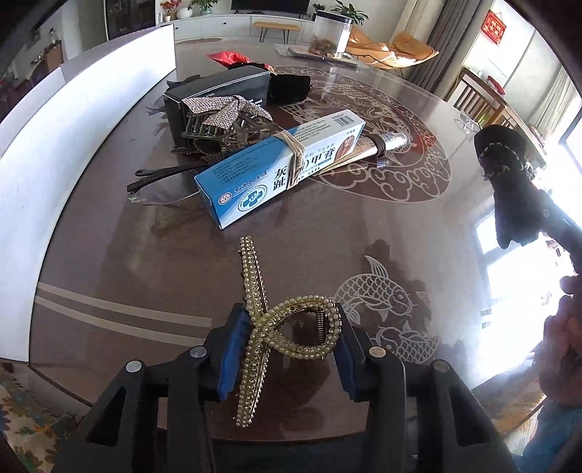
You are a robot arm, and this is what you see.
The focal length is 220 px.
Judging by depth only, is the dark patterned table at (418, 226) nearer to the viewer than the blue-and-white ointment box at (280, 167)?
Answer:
no
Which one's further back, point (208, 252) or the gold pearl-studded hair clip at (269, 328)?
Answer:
point (208, 252)
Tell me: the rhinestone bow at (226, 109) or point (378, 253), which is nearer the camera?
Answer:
the rhinestone bow at (226, 109)
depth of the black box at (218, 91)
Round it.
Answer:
around 0.14 meters
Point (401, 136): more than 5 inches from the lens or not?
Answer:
yes
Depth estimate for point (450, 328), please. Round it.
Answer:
around 0.15 meters
